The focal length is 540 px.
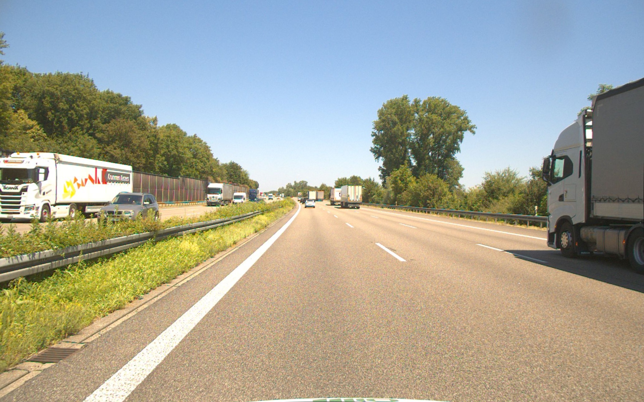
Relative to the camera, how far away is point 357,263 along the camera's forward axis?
1327 centimetres

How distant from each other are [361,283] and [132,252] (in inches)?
211

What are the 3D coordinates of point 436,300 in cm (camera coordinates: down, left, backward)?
(151, -170, -838)

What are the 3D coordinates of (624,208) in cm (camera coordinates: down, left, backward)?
(25, -695, -1267)

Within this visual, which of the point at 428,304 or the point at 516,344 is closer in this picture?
the point at 516,344

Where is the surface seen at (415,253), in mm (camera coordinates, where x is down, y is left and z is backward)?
(1566, -2608, -16032)

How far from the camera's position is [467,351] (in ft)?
18.3

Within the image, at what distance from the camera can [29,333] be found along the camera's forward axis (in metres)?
5.48

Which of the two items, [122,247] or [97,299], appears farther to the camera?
[122,247]

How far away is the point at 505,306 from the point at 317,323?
301 centimetres

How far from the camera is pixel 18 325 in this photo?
217 inches

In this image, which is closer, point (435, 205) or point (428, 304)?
point (428, 304)

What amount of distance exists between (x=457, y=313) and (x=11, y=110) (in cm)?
4618

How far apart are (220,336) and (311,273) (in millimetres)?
5537

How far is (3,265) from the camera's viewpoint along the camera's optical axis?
272 inches

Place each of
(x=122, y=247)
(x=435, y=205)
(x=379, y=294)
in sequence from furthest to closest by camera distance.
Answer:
(x=435, y=205)
(x=122, y=247)
(x=379, y=294)

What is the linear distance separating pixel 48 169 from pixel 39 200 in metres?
2.07

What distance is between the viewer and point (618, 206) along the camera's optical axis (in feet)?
42.4

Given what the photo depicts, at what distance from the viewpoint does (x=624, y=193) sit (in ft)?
41.6

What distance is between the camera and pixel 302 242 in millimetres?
19509

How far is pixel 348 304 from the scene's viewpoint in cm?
800

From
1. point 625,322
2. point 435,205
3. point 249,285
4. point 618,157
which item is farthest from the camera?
point 435,205

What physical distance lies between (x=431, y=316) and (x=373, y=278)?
3403mm
